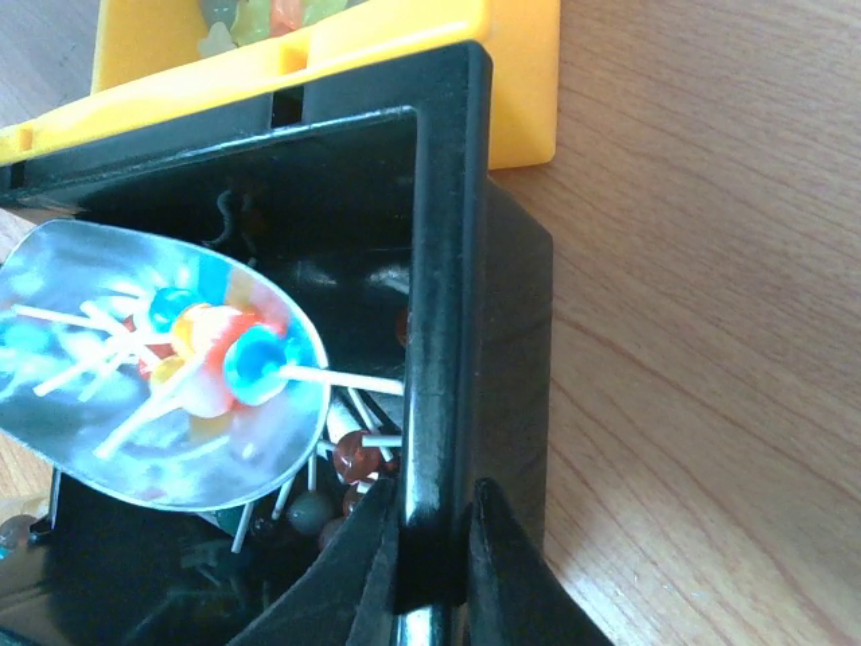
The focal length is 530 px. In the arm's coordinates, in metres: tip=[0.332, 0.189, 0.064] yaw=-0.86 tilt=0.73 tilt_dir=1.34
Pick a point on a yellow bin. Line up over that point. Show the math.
Yellow bin: at (148, 43)
Spot straight below the gripper: (437, 508)
Gap right in the image ≈ -0.135 m
Gap up in the image ≈ 0.149 m
Image right, in the arm's axes = (cos(yaw), sin(yaw)) = (cos(-0.86), sin(-0.86)) = (0.652, -0.758)
Image up, in the arm's axes = (-sin(yaw), cos(yaw)) = (0.758, 0.652)
Move = gap right × image right + gap up × image up = -0.135 × (0.652, -0.758) + 0.149 × (0.758, 0.652) = (0.025, 0.199) m
Goal = tip + move = (0.332, 0.189) + (0.025, 0.199) = (0.357, 0.388) m
Distance to move = √(0.025² + 0.199²) = 0.201 m
Lined up before the move (within 0.02 m)? 0.201 ≥ 0.02, so no
